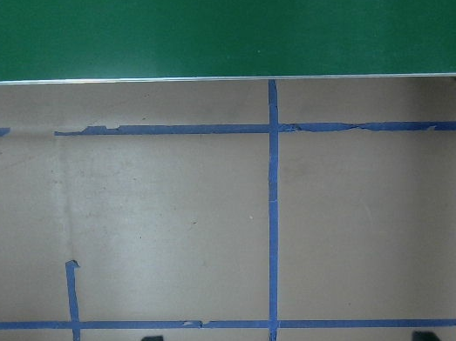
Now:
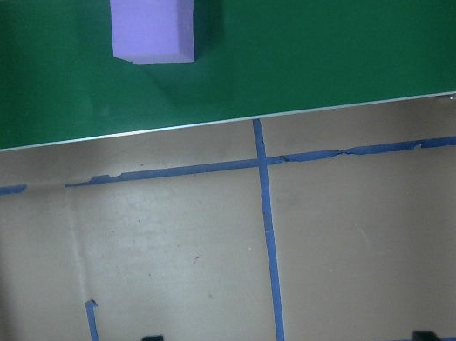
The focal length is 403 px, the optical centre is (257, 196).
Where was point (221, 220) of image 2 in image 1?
[223, 185]
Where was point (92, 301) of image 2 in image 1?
[74, 261]
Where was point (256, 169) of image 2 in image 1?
[267, 135]
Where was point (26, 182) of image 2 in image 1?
[10, 125]
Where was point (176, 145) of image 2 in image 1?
[184, 101]
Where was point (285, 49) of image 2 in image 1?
[320, 6]
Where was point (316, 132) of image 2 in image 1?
[332, 102]
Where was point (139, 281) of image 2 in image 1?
[129, 243]
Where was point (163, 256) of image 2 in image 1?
[157, 218]
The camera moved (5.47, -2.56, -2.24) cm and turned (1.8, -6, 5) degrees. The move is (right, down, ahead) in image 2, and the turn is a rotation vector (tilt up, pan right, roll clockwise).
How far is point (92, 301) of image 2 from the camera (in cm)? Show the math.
In image 1: (74, 261)
Lens distortion: small
Corrected for the turn = (74, 261) rotated by (-1.8, 6, -5) degrees = (128, 285)
Parallax in x = 128 - 92 = 36 px
Pixels from centre = 128 - 257 = -129 px
Depth = (focal length · move right - pixels from centre · move ahead) / parallax = (403 · 5.47 - (-129) · (-2.24)) / 36 = (2204.41 - 288.96) / 36 = 1915.45 / 36 = 53.2 cm
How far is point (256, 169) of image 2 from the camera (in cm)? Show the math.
In image 1: (267, 135)
Lens distortion: small
Corrected for the turn = (267, 135) rotated by (-1.8, 6, -5) degrees = (304, 145)
Parallax in x = 304 - 256 = 48 px
Pixels from centre = 304 - 257 = 47 px
Depth = (focal length · move right - pixels from centre · move ahead) / parallax = (403 · 5.47 - 47 · (-2.24)) / 48 = (2204.41 - (-105.28)) / 48 = 2309.69 / 48 = 48.1 cm
